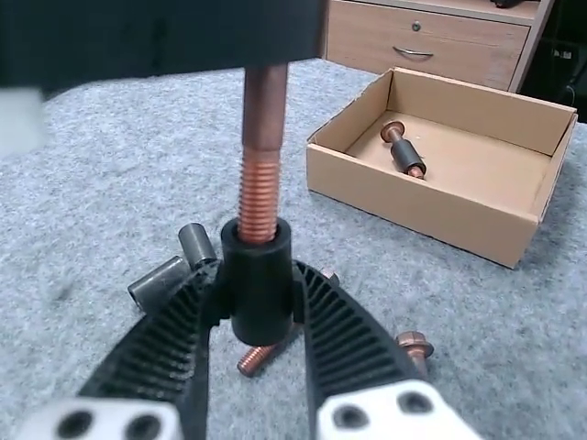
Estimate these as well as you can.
Prompt: Is it pixel 246,292 or pixel 262,386 that's closer to the camera?
Response: Pixel 246,292

Prompt: Which is nearer in depth, pixel 75,28 or pixel 352,260?
Response: Pixel 75,28

Prompt: Guess how far pixel 280,281 is from the lens.
Response: Roughly 12 centimeters

Prompt: Which is nearer in depth, pixel 74,296 or pixel 69,228?
Response: Pixel 74,296

Prompt: What is the Euclidean distance between pixel 246,292 and pixel 69,228?
Response: Roughly 23 centimeters

